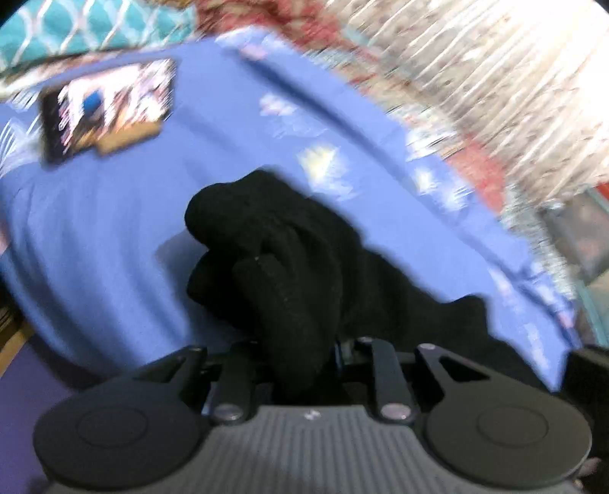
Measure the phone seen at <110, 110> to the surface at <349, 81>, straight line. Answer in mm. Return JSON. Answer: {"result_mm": 580}
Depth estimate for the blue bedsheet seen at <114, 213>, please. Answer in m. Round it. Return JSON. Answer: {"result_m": 0.17}
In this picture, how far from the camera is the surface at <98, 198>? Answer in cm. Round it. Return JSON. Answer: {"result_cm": 17}
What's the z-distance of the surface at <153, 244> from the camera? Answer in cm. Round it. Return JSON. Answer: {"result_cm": 17}
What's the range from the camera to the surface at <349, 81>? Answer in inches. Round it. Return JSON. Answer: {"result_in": 23}
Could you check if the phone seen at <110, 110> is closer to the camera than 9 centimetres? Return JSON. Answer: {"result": false}
